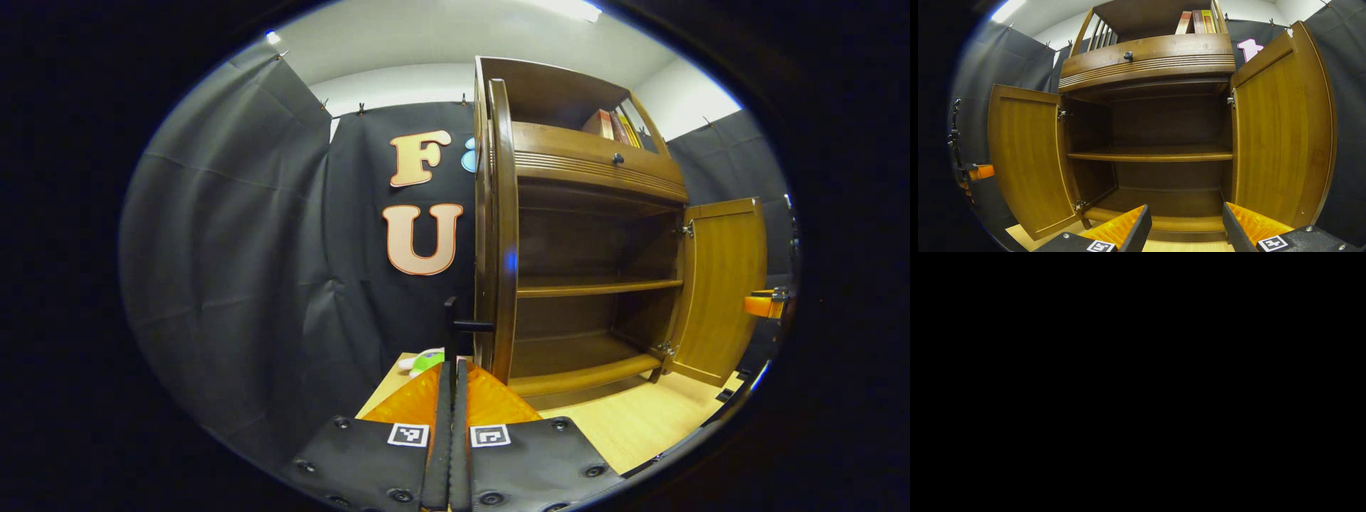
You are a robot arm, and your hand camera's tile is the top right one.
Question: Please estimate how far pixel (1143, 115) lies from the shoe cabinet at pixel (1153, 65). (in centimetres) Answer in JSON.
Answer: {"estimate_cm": 39.8}

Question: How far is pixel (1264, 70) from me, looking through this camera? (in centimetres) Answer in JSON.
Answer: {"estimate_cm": 19.0}

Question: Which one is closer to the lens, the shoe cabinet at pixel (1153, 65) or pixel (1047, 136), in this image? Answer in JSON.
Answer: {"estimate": "shoe cabinet at pixel (1153, 65)"}

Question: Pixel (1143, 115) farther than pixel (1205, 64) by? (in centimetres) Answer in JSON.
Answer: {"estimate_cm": 42.2}

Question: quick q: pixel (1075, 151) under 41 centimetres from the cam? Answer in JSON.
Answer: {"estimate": false}

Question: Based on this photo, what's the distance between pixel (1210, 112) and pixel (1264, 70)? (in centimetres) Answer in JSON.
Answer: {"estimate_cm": 49.9}

